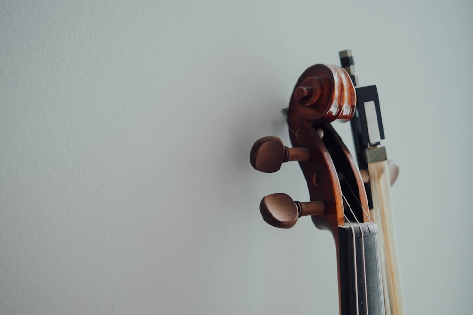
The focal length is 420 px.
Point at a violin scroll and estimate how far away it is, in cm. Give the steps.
Position in the image: (326, 94)
Edge pixels: (296, 87), (355, 101)
Size in pixels = sqrt((355 - 296)^2 + (101 - 87)^2) = 61 px
Physical size ≈ 4.1 cm
Depth = focal length * physical size / size in pixels = 420 * 4.1 / 61 = 28.2 cm
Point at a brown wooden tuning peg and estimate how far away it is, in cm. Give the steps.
Position in the image: (287, 209)
Edge pixels: (259, 210), (325, 208)
Size in pixels = sqrt((325 - 259)^2 + (210 - 208)^2) = 66 px
Physical size ≈ 4.1 cm
Depth = focal length * physical size / size in pixels = 420 * 4.1 / 66 = 26.1 cm
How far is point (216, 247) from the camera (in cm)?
30.1
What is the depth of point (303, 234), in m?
0.332
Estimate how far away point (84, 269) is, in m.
0.265
